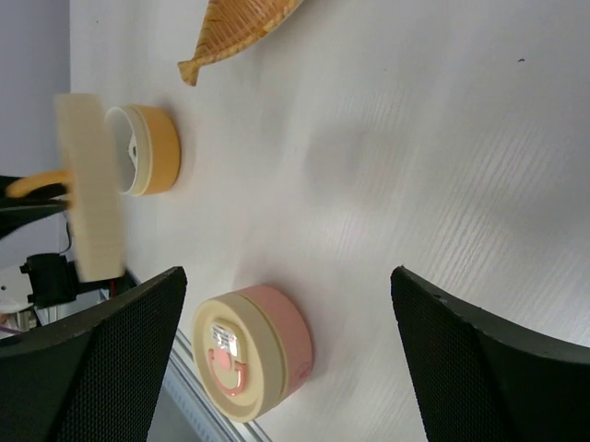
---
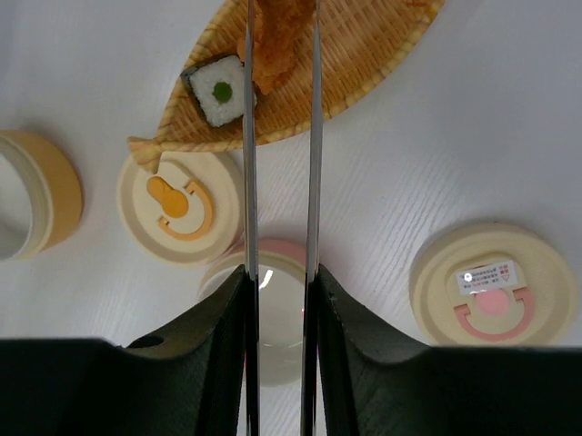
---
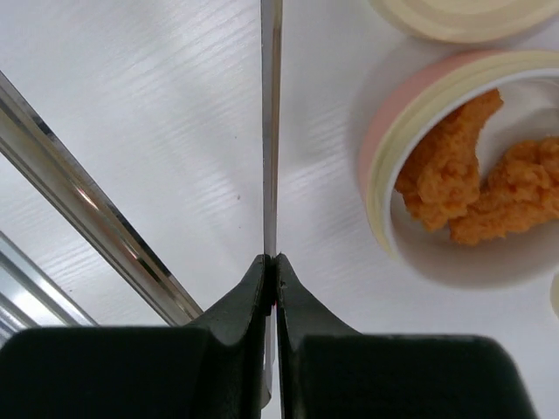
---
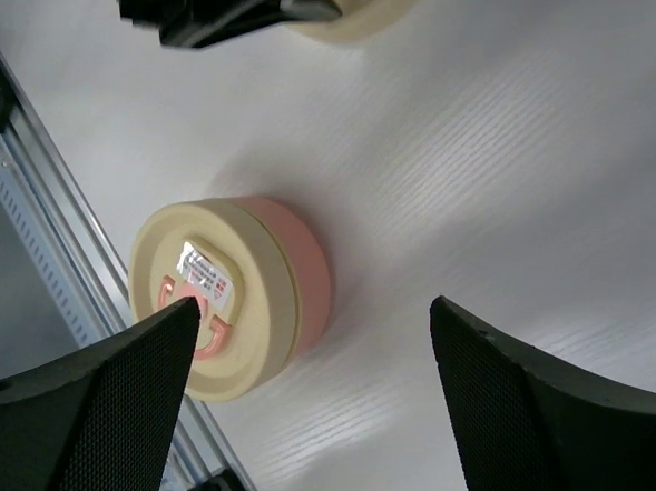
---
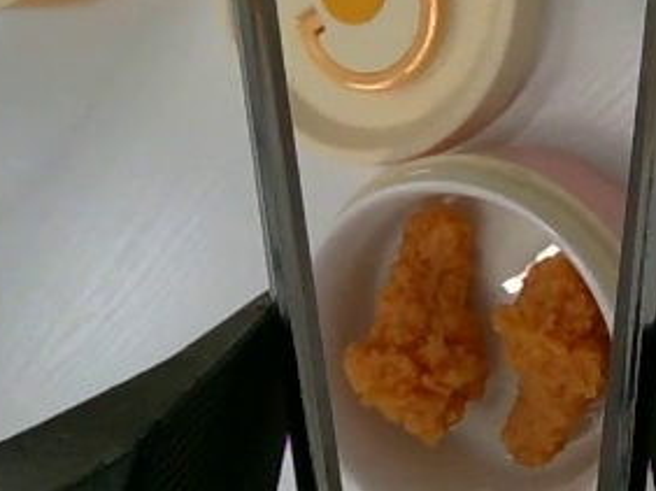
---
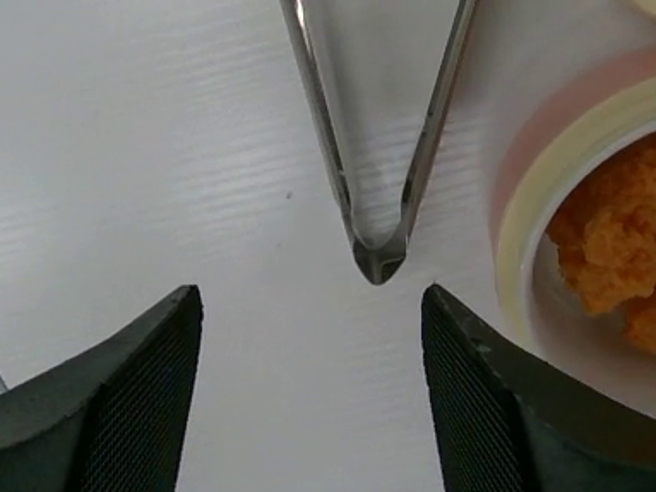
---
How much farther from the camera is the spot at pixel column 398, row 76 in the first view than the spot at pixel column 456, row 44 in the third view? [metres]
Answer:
0.089 meters
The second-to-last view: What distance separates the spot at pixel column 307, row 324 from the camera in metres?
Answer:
Roughly 0.157 meters
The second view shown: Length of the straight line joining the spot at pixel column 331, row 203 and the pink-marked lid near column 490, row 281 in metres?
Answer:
Roughly 0.134 meters
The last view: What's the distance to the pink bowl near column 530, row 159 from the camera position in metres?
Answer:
Roughly 0.196 meters
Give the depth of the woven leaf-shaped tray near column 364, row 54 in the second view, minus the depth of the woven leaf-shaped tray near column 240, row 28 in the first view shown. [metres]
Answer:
-0.080 meters
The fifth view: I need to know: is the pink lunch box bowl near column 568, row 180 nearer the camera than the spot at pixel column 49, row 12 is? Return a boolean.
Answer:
True
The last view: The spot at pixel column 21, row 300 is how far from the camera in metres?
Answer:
Roughly 0.285 meters
